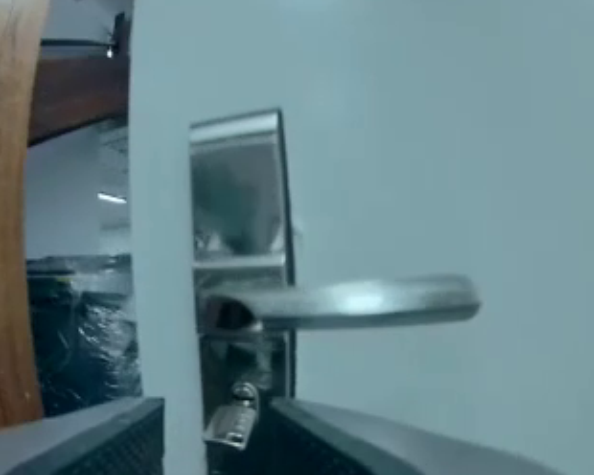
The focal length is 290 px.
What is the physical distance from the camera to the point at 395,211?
176 millimetres

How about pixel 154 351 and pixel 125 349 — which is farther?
pixel 125 349

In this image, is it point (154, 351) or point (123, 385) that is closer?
point (154, 351)

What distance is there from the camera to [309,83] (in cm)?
18.1

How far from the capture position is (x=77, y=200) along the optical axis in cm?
160.8

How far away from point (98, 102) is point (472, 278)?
954 millimetres

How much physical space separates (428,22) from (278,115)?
12.8cm

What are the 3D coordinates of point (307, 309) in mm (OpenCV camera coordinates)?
(5, 31, 125)

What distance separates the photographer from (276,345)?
0.555 feet

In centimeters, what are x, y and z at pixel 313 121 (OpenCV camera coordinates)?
(1.2, -7.2, 18.0)

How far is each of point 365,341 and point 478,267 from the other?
3.22 inches

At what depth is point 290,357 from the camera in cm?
17.1

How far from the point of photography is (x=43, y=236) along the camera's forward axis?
141.8 centimetres

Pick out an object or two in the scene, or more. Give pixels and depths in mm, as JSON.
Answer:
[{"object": "lock plate", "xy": [240, 192], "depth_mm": 176}]

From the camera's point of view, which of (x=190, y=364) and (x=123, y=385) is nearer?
(x=190, y=364)

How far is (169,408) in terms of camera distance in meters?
0.18

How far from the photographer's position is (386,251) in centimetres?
17.6

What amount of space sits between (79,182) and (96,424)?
7.081 feet
